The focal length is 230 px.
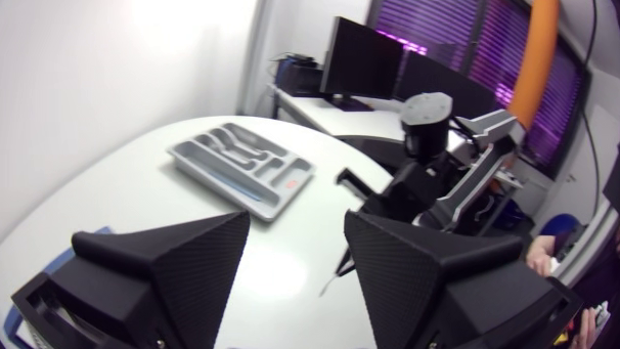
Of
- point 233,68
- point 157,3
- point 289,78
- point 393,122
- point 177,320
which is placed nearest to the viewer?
point 177,320

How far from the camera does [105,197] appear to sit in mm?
407

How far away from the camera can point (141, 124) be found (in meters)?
0.665

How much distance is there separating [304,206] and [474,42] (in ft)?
7.971

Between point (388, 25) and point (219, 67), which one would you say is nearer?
point (219, 67)

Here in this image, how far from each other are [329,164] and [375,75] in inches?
35.01

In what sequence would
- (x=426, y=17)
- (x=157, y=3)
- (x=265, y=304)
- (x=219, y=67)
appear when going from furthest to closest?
(x=426, y=17) → (x=219, y=67) → (x=157, y=3) → (x=265, y=304)

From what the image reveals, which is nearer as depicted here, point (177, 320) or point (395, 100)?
point (177, 320)

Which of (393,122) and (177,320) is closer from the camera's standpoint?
(177,320)

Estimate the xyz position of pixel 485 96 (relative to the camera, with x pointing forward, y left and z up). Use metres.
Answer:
(1.354, -1.385, 0.569)

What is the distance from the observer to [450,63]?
186.1 centimetres

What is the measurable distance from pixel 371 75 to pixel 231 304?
1.418 m

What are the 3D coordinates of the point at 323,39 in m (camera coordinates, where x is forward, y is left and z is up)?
(1.903, -0.144, 1.255)

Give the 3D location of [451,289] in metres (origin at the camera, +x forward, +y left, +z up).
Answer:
(0.040, -0.031, -0.026)

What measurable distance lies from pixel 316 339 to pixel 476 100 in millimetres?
1870

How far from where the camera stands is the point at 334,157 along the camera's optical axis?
0.856 m

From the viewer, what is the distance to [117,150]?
1.799ft

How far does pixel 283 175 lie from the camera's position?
2.172 ft

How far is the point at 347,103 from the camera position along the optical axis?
1487mm

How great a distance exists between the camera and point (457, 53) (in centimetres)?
178.5

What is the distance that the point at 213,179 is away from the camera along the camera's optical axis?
51.4 centimetres

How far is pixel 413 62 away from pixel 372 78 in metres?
0.403

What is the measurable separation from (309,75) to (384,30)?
1.217 metres
